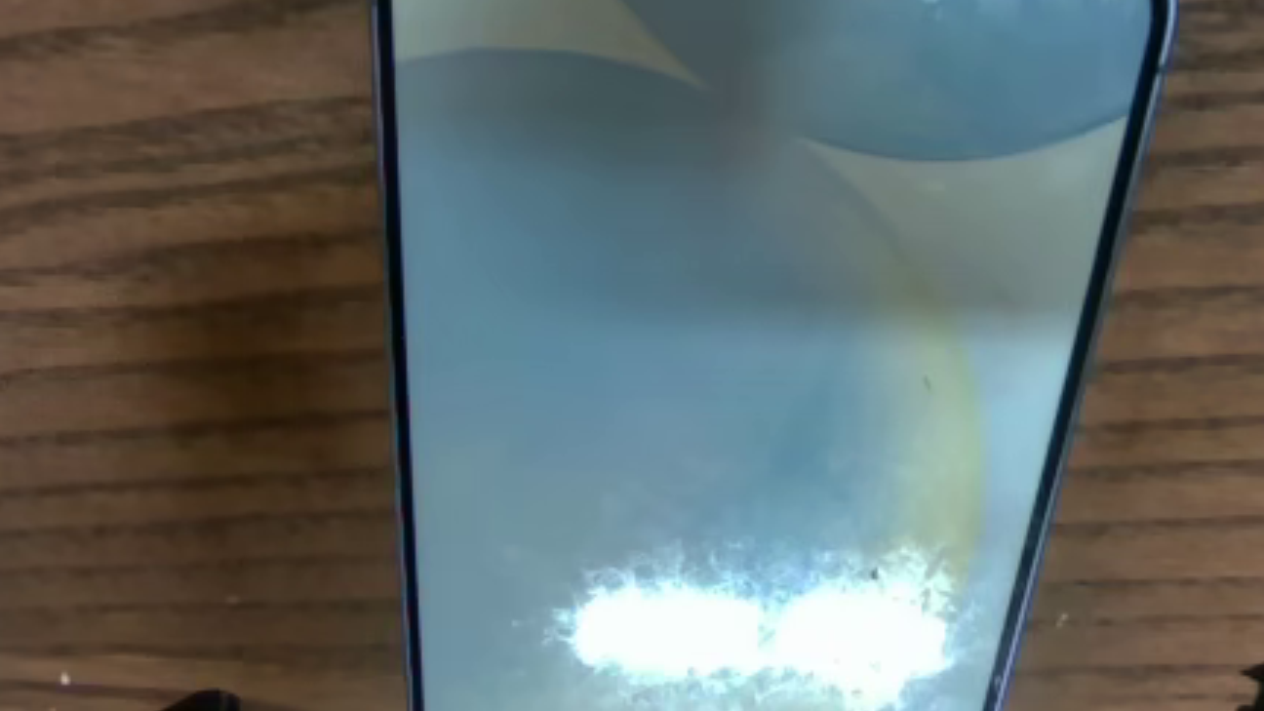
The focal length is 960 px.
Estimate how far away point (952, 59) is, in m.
0.092
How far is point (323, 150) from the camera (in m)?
0.103
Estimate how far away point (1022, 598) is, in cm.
11.7
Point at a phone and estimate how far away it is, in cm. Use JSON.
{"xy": [765, 109], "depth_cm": 9.4}
